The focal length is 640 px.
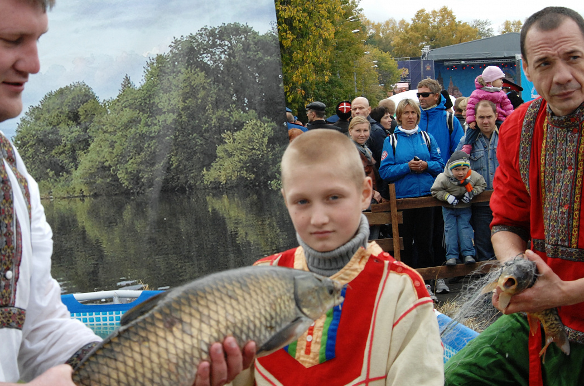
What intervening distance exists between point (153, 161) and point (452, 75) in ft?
151

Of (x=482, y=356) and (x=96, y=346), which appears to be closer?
(x=96, y=346)

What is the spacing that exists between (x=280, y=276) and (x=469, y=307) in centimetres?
254

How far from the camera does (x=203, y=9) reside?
6.45 meters

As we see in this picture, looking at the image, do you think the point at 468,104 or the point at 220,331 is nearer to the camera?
the point at 220,331

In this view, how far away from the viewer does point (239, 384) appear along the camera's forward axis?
213 cm

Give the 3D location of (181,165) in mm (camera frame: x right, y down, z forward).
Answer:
(-1132, -284, 6459)

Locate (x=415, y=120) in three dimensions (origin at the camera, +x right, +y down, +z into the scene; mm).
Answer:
(1404, -834, 7406)

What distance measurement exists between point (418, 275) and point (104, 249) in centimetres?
473

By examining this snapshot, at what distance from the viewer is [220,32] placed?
6514 mm

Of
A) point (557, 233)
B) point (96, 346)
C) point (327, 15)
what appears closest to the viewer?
point (96, 346)

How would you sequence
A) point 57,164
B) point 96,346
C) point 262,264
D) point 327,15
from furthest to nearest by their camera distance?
1. point 327,15
2. point 57,164
3. point 262,264
4. point 96,346

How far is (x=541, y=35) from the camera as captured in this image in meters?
2.84

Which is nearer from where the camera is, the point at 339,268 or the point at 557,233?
the point at 339,268

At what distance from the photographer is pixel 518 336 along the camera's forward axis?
3.03 m

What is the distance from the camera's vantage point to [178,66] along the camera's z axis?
637 cm

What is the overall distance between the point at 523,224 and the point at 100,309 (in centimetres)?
356

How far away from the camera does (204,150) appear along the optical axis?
6530mm

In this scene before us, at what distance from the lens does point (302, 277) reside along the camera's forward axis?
1.66 m

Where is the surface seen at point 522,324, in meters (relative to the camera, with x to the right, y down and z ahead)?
(1.08, 0.62, 3.05)

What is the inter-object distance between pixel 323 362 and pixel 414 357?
0.90 ft

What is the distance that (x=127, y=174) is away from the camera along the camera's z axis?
6288 millimetres

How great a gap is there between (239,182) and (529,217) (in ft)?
12.9
